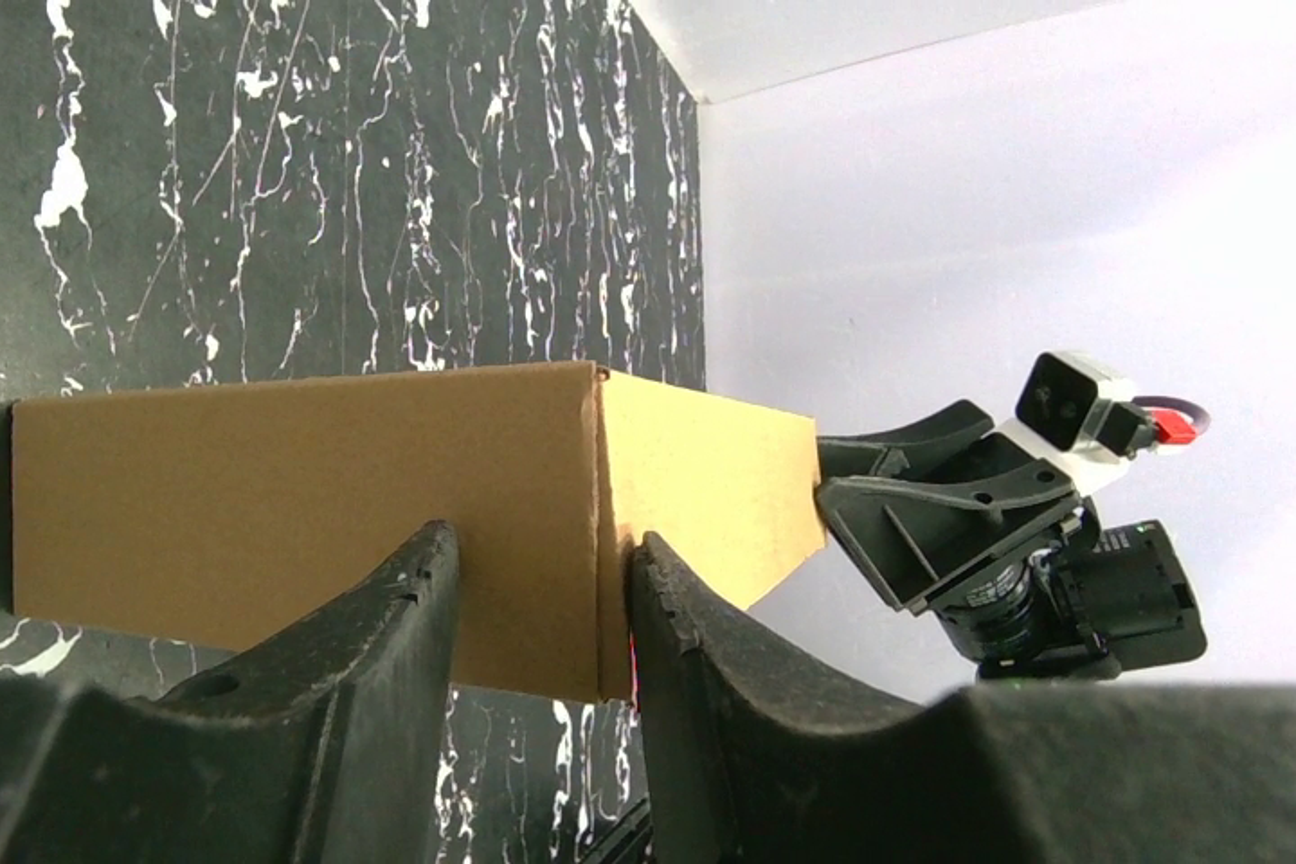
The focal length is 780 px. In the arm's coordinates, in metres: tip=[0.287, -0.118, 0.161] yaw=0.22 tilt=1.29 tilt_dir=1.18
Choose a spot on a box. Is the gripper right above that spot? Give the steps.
Box: at (220, 499)
Where the gripper would land: (534, 531)
Error right in the image ~ -0.007 m
Error up in the image ~ 0.005 m
Image right, in the arm's axes = (cos(yaw), sin(yaw)) = (cos(0.22), sin(0.22)) = (0.976, 0.218)
Image up, in the arm's axes = (-sin(yaw), cos(yaw)) = (-0.218, 0.976)
Move = error right * image right + error up * image up = -0.007 * (0.976, 0.218) + 0.005 * (-0.218, 0.976) = (-0.008, 0.003) m
New position = tip + move = (0.287, -0.118) + (-0.008, 0.003) = (0.279, -0.115) m
Distance to move = sqrt((-0.008)**2 + 0.003**2) = 0.009 m
Lined up (within 0.02 m)? 0.009 < 0.02, so yes
